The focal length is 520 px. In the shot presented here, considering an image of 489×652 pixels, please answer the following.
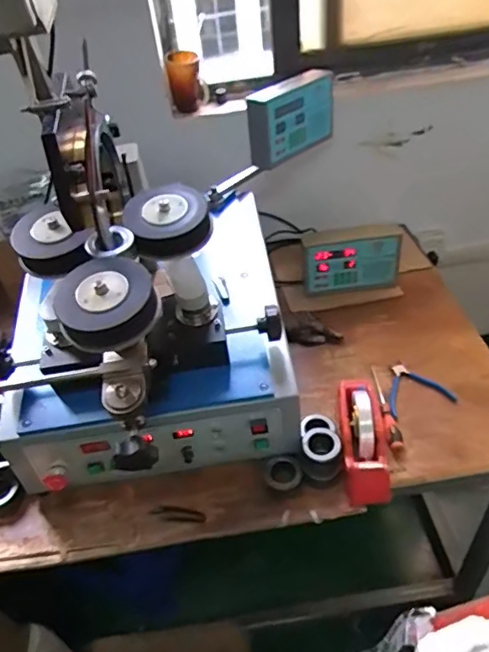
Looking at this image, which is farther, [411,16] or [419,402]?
[411,16]

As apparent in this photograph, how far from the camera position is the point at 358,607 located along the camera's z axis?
1316 millimetres

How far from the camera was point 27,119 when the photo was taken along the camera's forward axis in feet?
4.267

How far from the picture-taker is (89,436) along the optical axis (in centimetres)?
84.7

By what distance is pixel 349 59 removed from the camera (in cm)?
129.7

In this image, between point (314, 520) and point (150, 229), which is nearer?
point (150, 229)

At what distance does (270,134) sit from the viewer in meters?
1.132

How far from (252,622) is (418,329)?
0.843 metres

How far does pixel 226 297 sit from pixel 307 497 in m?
0.384

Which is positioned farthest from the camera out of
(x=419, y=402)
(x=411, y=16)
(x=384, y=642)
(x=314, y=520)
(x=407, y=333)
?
(x=411, y=16)

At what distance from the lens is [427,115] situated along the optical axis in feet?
4.280

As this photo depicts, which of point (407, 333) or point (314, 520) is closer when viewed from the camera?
point (314, 520)

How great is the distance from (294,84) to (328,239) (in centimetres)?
34.1

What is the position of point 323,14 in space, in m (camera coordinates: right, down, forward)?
(0.189, -0.749, 1.254)

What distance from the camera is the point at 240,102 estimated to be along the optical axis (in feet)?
4.187

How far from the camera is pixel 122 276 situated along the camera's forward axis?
0.709 meters

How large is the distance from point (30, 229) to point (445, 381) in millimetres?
821

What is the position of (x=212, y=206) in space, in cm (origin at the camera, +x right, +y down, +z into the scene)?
(-7.2, -26.6, 116.0)

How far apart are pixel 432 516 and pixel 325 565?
309mm

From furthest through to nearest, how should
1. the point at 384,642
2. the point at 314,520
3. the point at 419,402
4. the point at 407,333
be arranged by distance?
the point at 407,333 → the point at 419,402 → the point at 314,520 → the point at 384,642

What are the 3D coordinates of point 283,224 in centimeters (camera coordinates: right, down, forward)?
(10.1, -26.1, 134.5)

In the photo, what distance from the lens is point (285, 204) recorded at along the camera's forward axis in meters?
1.407

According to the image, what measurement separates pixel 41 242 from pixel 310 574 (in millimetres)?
1079
